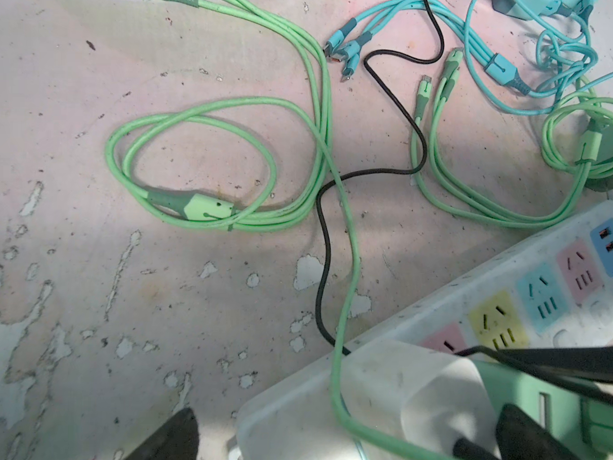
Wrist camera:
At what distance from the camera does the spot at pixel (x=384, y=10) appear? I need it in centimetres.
In this image, the depth of the spot at pixel (x=384, y=10) is roughly 22.9 cm.

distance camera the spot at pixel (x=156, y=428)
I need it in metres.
The spot at pixel (x=156, y=428) has a depth from the camera of 0.145 m.

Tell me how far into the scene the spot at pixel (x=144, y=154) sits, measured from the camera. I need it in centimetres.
From the viewpoint of this photo, the spot at pixel (x=144, y=154) is 17.3 cm away.

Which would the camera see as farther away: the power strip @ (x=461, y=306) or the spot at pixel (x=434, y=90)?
Between the power strip @ (x=461, y=306) and the spot at pixel (x=434, y=90), the more distant from the lens is the spot at pixel (x=434, y=90).

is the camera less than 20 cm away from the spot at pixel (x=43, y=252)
yes

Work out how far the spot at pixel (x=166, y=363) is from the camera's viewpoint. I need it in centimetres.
The spot at pixel (x=166, y=363) sits 15.2 cm from the camera.

